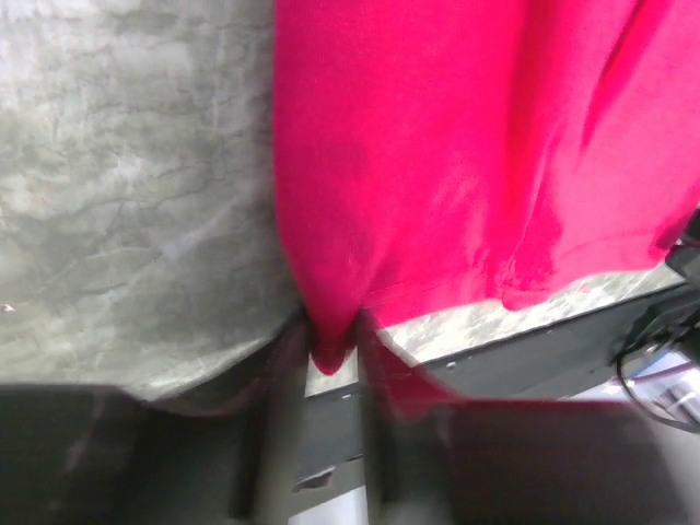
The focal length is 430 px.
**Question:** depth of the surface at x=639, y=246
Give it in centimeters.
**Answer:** Its depth is about 21.5 centimeters.

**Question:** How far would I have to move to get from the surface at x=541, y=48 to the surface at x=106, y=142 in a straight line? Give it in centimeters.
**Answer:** I get 10.9 centimeters.

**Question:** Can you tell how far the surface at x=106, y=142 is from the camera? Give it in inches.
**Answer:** It's 3.4 inches away.

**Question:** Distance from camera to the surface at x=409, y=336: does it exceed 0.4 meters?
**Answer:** no

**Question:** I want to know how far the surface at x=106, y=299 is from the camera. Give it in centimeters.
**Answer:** About 11.1 centimeters.

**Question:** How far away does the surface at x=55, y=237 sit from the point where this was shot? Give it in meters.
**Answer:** Roughly 0.095 meters from the viewpoint.

